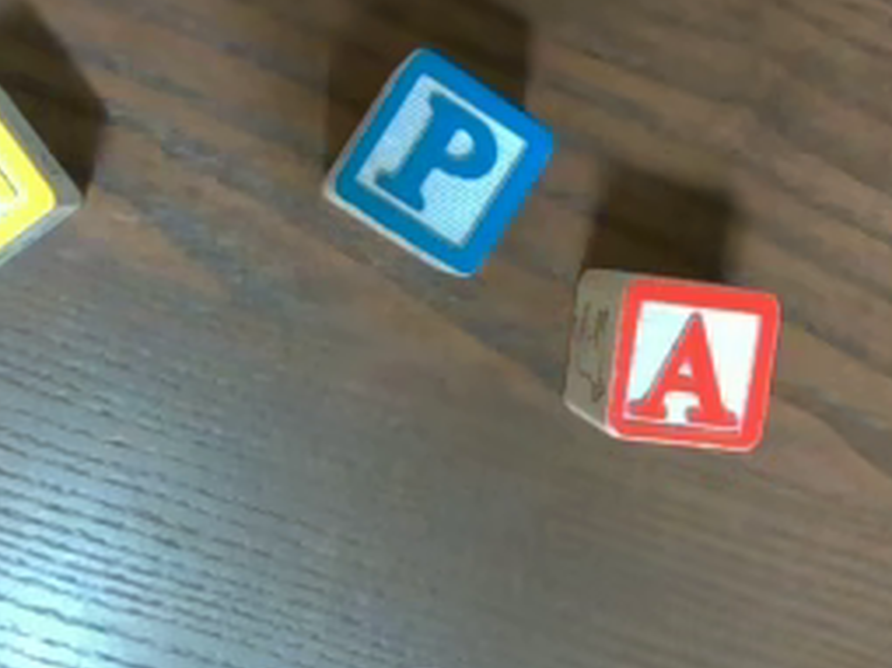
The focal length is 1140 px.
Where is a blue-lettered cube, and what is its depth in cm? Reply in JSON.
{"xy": [442, 162], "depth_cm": 19.8}
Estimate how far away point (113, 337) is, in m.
0.228
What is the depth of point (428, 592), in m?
0.238
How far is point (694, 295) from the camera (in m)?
0.204
